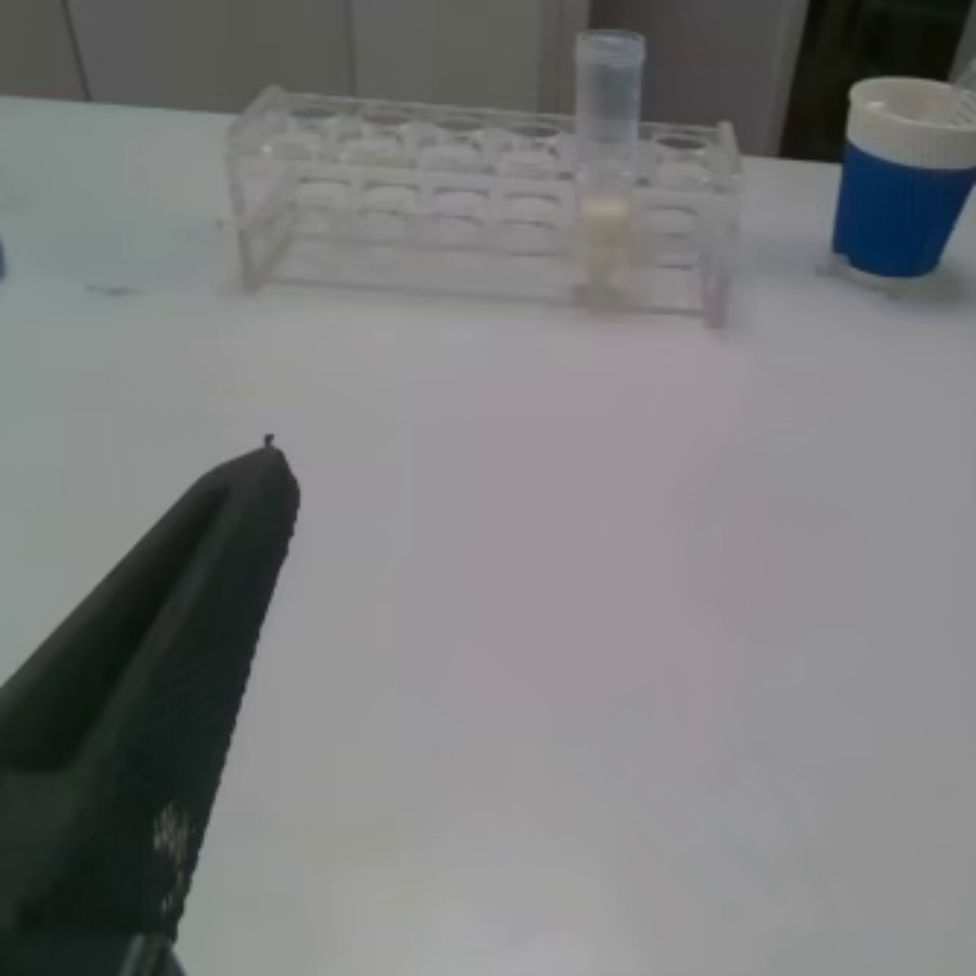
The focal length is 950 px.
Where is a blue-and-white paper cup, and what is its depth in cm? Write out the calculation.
Location: (922, 123)
Edge pixels: (906, 274), (930, 83)
Size in the image = sqrt((930 - 906)^2 + (274 - 83)^2) = 193 px
Actual size: about 9.8 cm
Distance = focal length * actual size / size in the image = 950 * 9.8 / 193 = 48.2 cm
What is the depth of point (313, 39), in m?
1.288
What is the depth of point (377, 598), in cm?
31.5
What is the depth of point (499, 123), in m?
0.490
